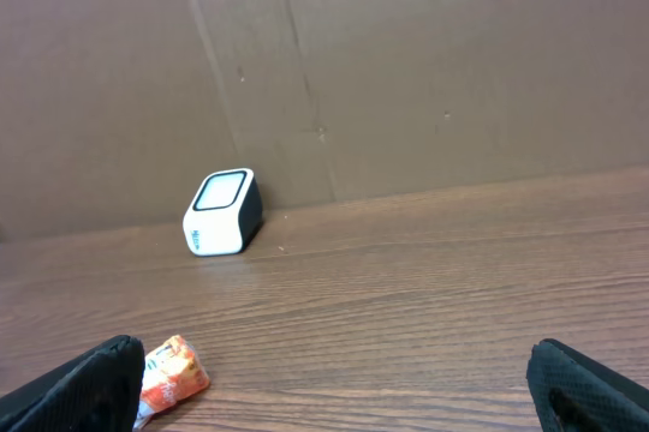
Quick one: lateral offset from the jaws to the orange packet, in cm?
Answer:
13.8 centimeters left
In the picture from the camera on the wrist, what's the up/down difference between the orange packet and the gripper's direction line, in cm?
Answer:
18.0 centimeters down
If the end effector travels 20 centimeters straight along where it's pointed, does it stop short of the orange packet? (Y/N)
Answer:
N
